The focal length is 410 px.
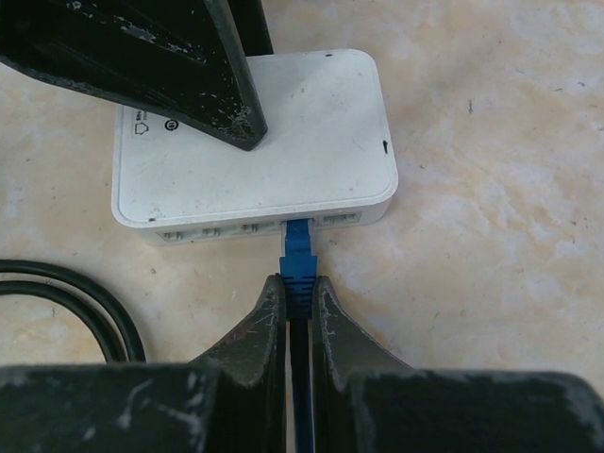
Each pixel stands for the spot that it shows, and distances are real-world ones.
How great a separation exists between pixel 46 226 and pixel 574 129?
230 mm

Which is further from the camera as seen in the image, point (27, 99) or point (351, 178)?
point (27, 99)

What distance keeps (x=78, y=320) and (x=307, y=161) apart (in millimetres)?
104

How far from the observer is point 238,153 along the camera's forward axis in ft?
0.498

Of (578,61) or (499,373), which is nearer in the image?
(499,373)

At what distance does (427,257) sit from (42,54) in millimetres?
143

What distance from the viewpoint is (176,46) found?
118 mm

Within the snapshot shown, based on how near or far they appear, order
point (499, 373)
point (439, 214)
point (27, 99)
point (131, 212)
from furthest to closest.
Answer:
point (27, 99) → point (439, 214) → point (131, 212) → point (499, 373)

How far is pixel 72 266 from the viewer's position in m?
0.162

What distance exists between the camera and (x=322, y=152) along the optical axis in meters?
0.151

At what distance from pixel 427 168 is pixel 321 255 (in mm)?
60

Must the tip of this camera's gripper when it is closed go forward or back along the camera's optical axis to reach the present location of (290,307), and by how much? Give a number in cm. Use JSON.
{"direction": "back", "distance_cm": 3.8}

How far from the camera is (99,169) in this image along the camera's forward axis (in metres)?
0.175

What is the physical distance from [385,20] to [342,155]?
0.305 ft

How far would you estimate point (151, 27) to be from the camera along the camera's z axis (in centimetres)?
11.4

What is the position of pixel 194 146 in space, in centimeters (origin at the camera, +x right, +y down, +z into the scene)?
(-4.0, -3.0, 15.3)

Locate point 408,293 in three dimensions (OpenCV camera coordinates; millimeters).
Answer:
(41, 26, 156)

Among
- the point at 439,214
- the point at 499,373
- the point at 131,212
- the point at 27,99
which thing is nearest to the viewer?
the point at 499,373

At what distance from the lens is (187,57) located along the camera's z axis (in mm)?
121

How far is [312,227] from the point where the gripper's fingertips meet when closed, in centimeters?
2.5

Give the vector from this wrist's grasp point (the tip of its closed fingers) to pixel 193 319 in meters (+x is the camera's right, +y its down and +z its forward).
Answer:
(-0.042, 0.013, 0.005)

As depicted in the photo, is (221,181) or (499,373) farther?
(221,181)

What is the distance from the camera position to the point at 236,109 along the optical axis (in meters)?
0.135

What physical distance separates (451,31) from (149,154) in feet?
0.501

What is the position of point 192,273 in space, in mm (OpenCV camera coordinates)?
(-43, 18, 160)

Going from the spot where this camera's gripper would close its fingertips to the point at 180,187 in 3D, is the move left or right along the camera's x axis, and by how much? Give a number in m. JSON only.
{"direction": "left", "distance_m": 0.044}

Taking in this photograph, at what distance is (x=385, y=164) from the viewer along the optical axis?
14.9 cm
